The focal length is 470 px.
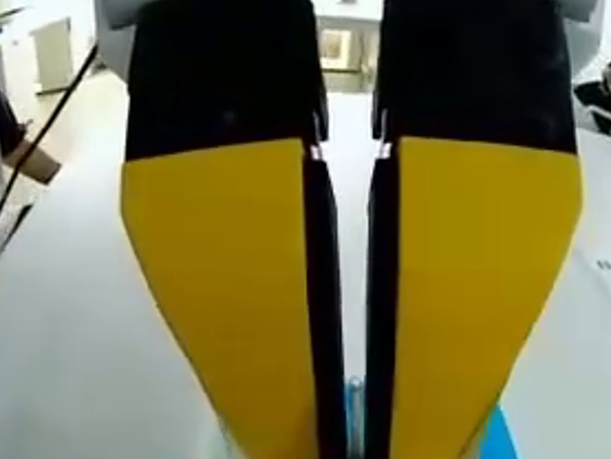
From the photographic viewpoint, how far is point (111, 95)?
3.255 meters

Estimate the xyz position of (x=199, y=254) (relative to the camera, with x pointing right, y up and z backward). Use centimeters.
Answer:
(-1.2, -0.2, -5.1)

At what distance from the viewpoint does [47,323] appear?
311 mm

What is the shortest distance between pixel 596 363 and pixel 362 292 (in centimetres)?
18.9

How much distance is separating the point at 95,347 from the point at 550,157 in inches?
12.24

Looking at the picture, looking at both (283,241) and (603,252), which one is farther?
(603,252)

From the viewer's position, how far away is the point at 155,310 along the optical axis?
324mm

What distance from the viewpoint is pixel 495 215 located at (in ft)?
0.155

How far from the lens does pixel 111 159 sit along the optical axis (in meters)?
0.554

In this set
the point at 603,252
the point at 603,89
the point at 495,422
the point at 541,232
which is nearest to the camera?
the point at 541,232

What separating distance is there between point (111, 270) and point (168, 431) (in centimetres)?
17.1

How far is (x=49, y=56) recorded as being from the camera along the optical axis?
3.227 meters

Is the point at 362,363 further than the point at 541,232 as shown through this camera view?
Yes

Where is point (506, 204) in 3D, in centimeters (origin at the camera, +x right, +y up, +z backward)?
(2.1, 0.3, -4.7)

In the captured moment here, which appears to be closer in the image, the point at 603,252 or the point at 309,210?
the point at 309,210

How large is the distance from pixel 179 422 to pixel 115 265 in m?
0.171

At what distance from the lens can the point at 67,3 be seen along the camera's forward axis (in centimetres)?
327.4

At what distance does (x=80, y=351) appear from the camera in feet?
0.944

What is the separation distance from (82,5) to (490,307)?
4.400 m

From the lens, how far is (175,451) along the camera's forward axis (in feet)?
0.750

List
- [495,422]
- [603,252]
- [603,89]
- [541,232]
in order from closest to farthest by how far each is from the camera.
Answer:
[541,232]
[495,422]
[603,252]
[603,89]

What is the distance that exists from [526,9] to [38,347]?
34.1 cm

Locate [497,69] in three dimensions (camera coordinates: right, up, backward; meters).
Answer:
(0.021, 0.020, -0.049)
